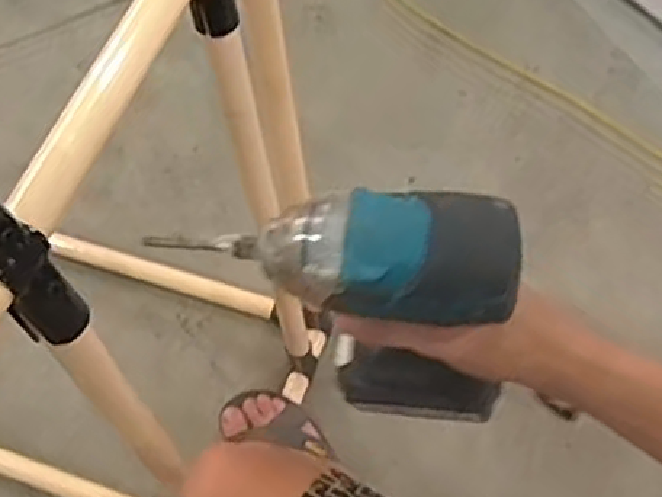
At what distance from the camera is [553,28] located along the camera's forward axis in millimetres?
1367

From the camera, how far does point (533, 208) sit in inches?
45.83

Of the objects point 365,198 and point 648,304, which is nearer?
point 365,198

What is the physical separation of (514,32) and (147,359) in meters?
0.780

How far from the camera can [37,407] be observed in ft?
3.627

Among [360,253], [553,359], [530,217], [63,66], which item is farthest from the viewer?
[63,66]

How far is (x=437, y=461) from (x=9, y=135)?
77.6 cm

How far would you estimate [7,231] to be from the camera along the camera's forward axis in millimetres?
404

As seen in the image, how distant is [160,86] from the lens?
128.3cm

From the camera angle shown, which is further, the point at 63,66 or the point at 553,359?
the point at 63,66

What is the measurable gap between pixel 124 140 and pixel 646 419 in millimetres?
967

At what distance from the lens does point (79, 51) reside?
1.290 meters

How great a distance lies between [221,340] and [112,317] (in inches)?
5.87

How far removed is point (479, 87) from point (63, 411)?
0.770m

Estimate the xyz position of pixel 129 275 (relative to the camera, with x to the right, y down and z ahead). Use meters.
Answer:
(-0.276, 0.037, 1.155)

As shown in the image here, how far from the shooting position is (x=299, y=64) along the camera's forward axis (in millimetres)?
1273

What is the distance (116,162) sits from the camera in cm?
124.3

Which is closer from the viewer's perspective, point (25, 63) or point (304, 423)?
point (304, 423)

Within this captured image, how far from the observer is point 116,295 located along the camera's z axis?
1.141 metres

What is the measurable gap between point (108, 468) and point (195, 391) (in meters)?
0.172

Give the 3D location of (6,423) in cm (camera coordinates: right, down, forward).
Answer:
(-42.2, 22.8, 109.5)

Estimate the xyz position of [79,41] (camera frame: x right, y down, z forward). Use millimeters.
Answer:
(-388, -319, 1298)

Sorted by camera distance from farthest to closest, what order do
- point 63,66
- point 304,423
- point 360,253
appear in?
point 63,66, point 304,423, point 360,253
